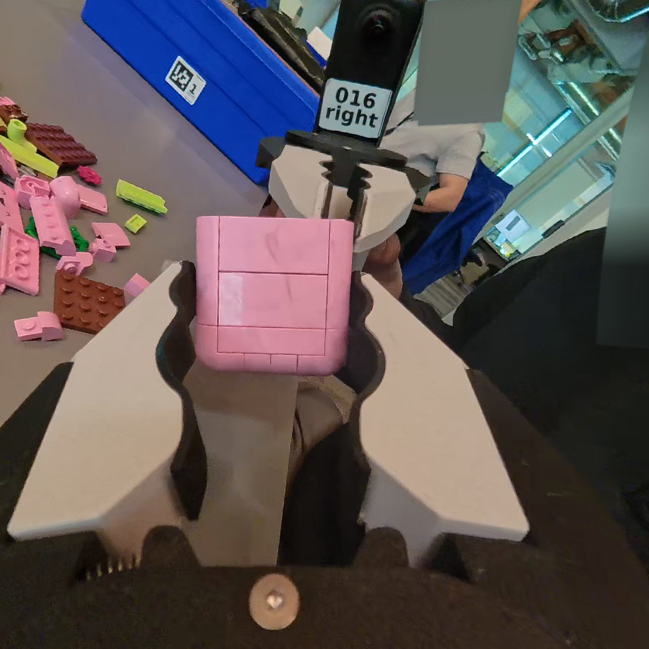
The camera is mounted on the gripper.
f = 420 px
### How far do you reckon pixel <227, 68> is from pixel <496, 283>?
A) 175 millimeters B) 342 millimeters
B

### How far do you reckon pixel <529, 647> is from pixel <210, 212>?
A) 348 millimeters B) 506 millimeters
A

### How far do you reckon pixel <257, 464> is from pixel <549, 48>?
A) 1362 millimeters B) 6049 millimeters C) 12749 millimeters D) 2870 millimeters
B

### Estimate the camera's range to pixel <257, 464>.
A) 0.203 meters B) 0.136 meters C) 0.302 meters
A

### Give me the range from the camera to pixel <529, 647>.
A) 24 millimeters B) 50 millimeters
B

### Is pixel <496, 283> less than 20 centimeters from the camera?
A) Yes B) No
B

